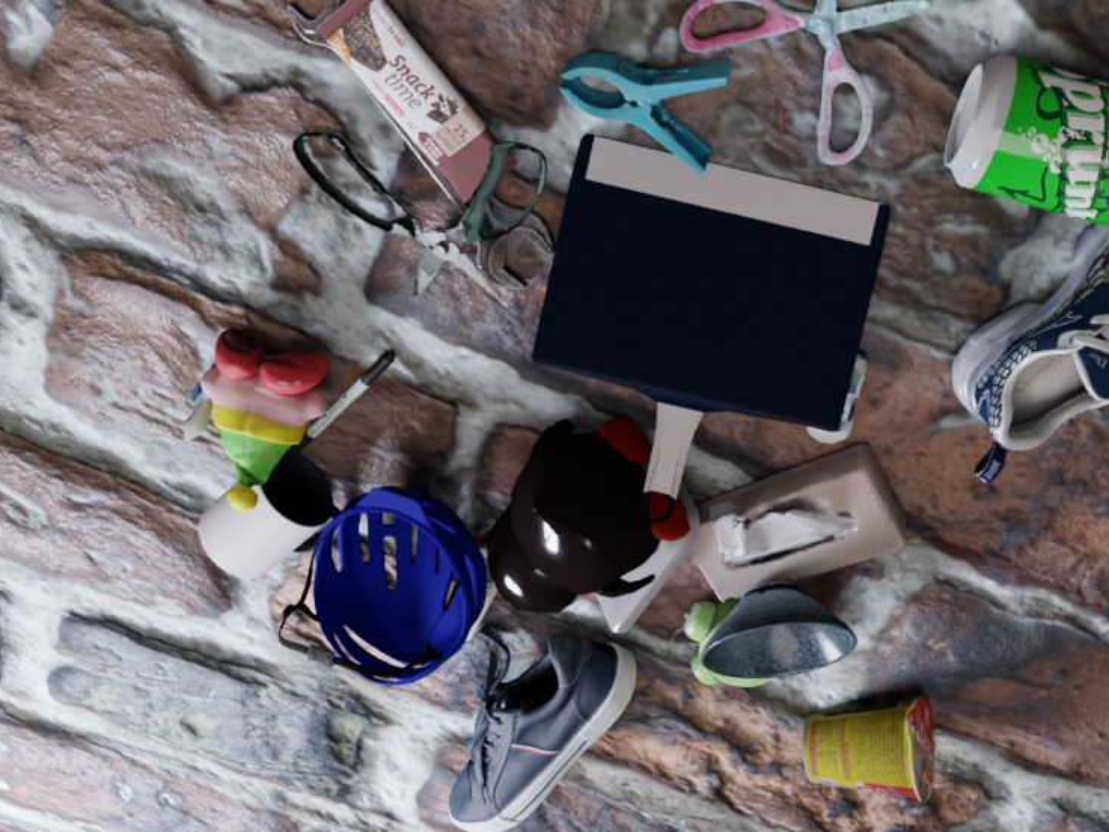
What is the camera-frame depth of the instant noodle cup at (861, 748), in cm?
133.7
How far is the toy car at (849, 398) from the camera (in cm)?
111.6
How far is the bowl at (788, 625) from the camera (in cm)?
121.1
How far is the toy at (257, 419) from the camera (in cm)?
116.2
